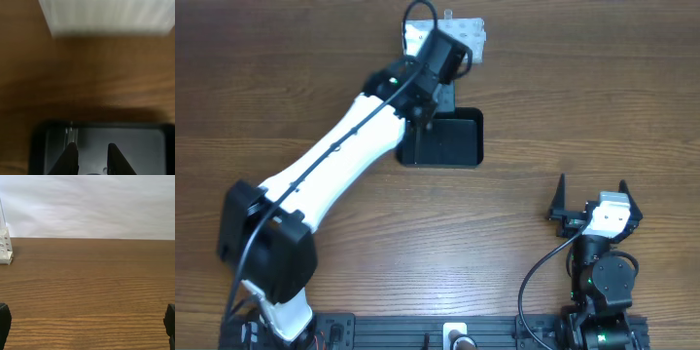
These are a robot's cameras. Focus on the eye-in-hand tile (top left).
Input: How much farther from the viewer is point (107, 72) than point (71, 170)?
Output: 191 mm
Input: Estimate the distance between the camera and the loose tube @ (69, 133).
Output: 254 mm
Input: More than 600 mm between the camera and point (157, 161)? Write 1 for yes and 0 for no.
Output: 0
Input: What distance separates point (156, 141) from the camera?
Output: 256 mm
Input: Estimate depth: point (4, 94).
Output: 265 mm
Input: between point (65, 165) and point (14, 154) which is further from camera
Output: point (14, 154)
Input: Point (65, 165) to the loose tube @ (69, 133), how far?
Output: 184 mm
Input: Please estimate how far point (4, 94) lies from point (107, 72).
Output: 155 mm
